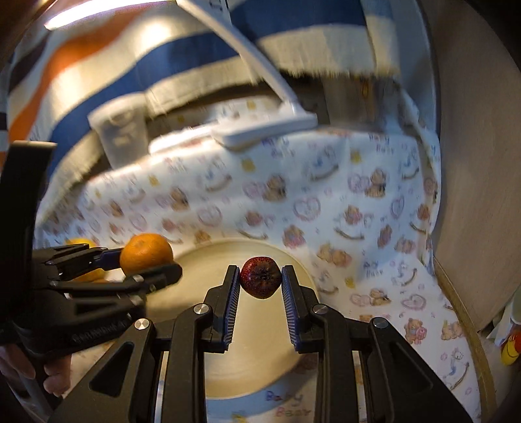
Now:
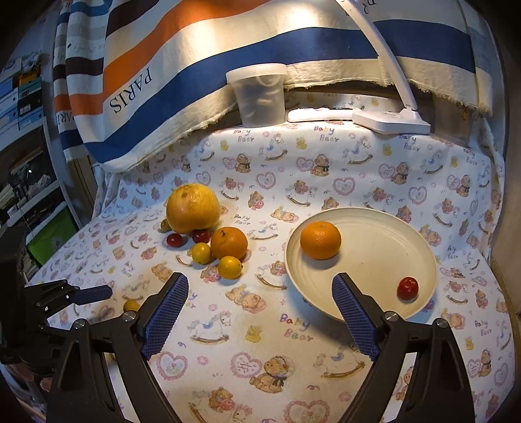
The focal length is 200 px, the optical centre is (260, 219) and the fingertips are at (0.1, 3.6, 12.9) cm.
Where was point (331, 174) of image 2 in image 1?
[192, 206]
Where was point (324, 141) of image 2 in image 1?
[173, 172]
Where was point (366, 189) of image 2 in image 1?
[235, 215]
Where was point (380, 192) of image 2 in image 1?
[254, 215]
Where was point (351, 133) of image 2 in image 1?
[200, 156]
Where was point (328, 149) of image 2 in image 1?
[180, 181]
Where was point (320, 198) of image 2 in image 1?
[189, 233]
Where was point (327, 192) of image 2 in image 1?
[195, 226]
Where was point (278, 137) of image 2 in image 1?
[133, 178]
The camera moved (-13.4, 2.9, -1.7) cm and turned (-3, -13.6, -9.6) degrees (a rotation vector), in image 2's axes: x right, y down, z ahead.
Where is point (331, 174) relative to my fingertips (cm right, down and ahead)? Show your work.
In image 1: (192, 206)
Lens distortion: too large to triangulate
Depth by eye ≈ 29.2 cm
Right of the camera ≈ 11.1 cm
Down from the camera ≈ -7.0 cm
From the fingertips = (right, down, depth) - fingertips = (11.1, -7.0, 29.2) - (0.1, 3.6, 12.9) = (11.0, -10.6, 16.3) cm
Between the fingers? no
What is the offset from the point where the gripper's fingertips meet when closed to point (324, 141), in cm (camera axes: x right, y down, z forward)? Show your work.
In image 1: (173, 172)
Lens distortion: too large to triangulate
Depth by eye ≈ 26.6 cm
Right of the camera ≈ 9.3 cm
Down from the camera ≈ -11.5 cm
From the fingertips = (right, down, depth) - fingertips = (9.3, -11.5, 26.6) - (0.1, 3.6, 12.9) = (9.2, -15.1, 13.7) cm
Between the fingers? no
